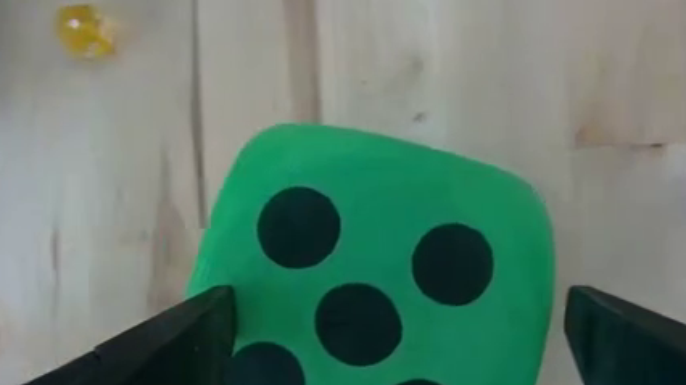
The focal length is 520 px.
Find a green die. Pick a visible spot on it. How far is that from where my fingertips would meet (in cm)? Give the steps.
Where the fingertips would meet: at (405, 305), depth ≈ 11.0 cm
Green die: at (379, 240), depth ≈ 10.6 cm
Ahead = object depth − fingertip depth = 10.6 − 11.0 = -0.4 cm
Right of the fingertips ≈ -0.6 cm
Down from the fingertips ≈ -1.4 cm
Total distance = √(ahead² + right² + down²) = √((-0.4)² + (-0.6)² + (-1.4)²) = 1.6 cm
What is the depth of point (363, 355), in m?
0.106
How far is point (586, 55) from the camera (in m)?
0.185
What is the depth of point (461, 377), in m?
0.106
